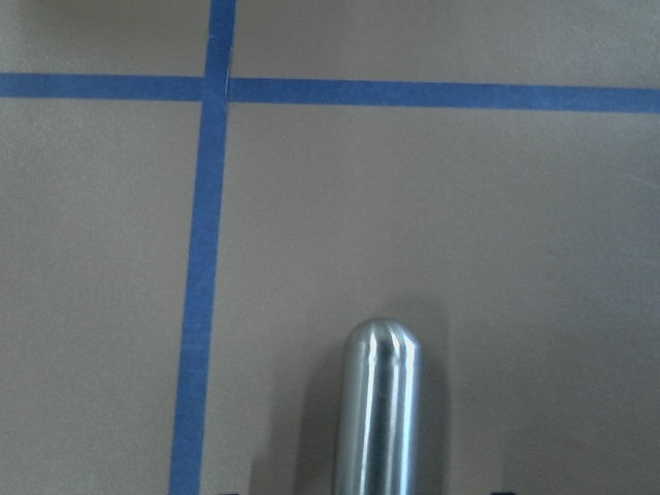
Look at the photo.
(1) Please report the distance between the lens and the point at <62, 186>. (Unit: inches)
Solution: 6.7 in
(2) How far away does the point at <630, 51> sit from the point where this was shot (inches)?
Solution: 7.0 in
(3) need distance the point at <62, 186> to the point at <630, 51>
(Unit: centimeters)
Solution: 21.3 cm
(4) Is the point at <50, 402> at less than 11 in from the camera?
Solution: yes
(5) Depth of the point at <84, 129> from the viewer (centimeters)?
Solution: 17.4 cm
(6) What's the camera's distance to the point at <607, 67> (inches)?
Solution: 6.9 in
